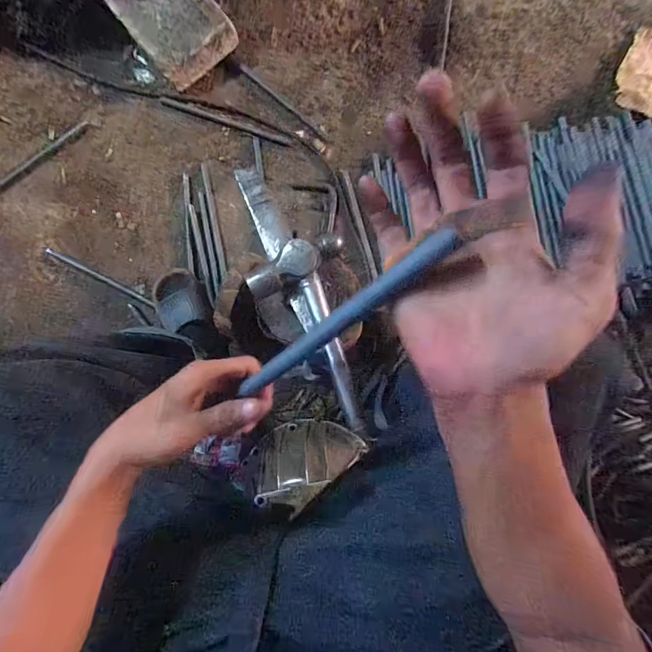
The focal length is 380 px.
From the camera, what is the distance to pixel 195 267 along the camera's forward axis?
87.3 centimetres

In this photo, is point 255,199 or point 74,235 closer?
point 255,199

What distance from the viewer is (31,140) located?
0.93 m

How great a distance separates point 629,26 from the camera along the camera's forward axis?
971mm

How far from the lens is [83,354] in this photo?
0.61 meters

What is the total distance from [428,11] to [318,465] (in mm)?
1141

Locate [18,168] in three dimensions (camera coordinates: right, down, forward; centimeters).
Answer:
(-75.4, -38.5, 92.3)

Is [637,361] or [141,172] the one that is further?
[141,172]

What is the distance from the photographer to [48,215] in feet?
2.97

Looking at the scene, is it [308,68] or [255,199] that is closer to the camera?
[255,199]

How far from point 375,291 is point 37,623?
332mm

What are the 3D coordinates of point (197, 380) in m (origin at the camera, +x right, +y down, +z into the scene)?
(-0.103, 0.044, 0.303)

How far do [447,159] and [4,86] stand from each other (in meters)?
1.25

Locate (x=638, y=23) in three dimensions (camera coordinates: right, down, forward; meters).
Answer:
(0.808, -0.782, 0.974)

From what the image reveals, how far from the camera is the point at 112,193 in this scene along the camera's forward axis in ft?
3.00

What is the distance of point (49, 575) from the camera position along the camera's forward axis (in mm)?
274

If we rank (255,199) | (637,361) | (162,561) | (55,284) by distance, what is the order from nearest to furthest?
(162,561) → (255,199) → (637,361) → (55,284)

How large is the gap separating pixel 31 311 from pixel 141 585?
0.77 meters

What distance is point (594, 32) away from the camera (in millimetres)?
972

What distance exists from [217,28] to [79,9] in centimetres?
36.9

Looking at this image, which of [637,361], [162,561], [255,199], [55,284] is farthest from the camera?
[55,284]

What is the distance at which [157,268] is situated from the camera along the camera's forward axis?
2.922 feet

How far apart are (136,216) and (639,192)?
110.6cm
